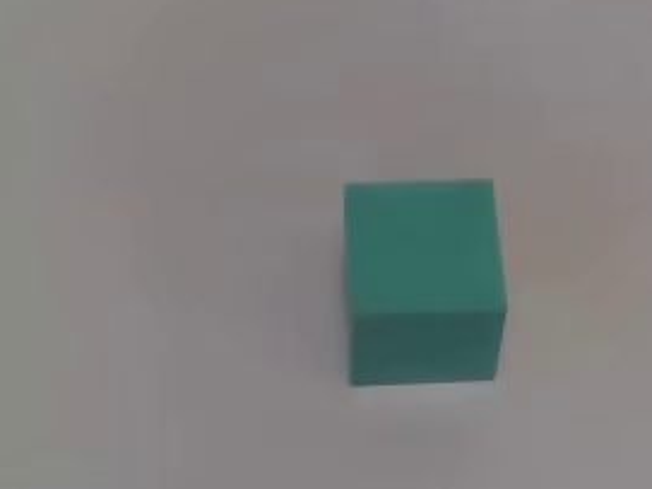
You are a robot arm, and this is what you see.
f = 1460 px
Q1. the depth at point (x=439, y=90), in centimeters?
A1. 41.0 cm or so.

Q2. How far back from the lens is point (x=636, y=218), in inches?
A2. 15.1 in.

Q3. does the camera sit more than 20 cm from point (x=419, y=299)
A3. Yes.

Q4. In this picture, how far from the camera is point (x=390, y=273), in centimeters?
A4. The depth is 33.2 cm.

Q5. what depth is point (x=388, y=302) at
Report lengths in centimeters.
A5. Maybe 32.8 cm.

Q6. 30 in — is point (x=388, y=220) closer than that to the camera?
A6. Yes.

